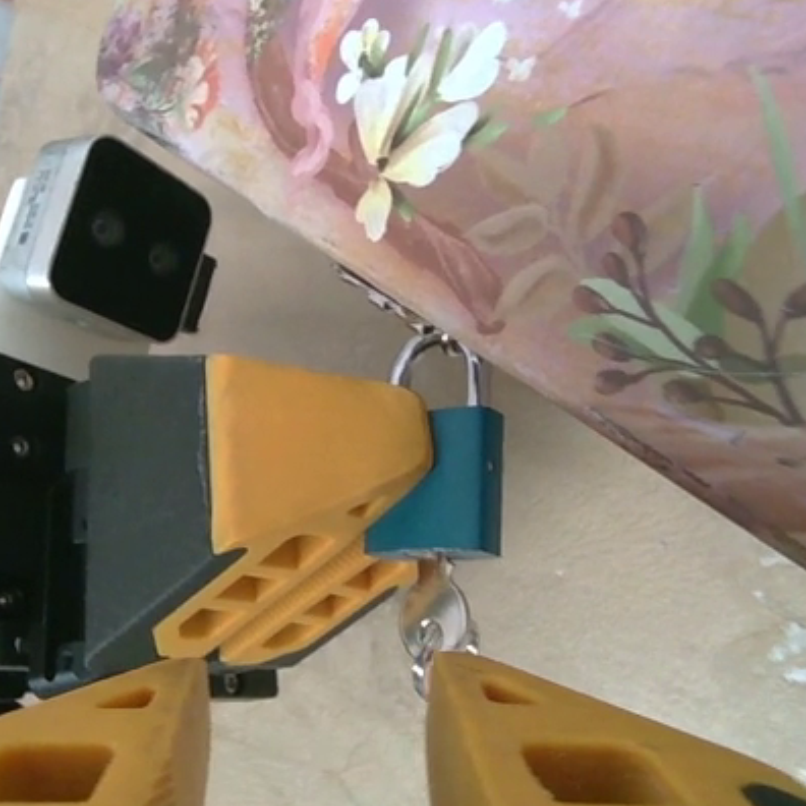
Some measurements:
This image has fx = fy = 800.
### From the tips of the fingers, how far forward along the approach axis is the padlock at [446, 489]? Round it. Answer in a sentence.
Depth-wise, along the approach, the padlock at [446, 489] lies in front of the fingers by 4 centimeters.

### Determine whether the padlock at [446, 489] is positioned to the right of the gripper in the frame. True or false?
True

